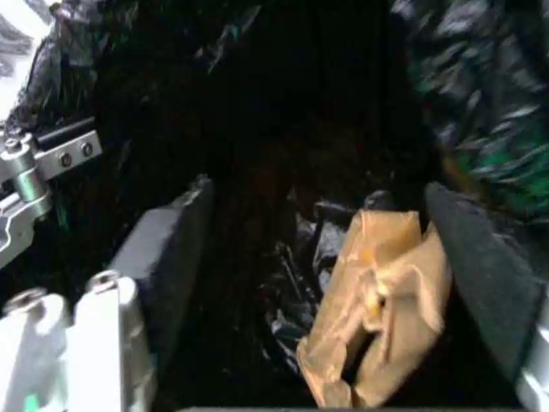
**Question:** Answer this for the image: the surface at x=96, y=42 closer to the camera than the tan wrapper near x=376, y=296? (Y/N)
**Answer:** Y

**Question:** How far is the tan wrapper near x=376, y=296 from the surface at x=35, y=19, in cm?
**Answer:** Close to 43.7 cm.

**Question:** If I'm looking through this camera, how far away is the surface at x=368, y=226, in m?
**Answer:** Maybe 0.204 m.

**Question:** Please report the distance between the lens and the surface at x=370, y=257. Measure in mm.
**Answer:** About 203 mm.

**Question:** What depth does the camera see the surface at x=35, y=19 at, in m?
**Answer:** Estimated at 0.380 m.

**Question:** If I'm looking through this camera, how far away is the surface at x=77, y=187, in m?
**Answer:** 0.179 m or so.

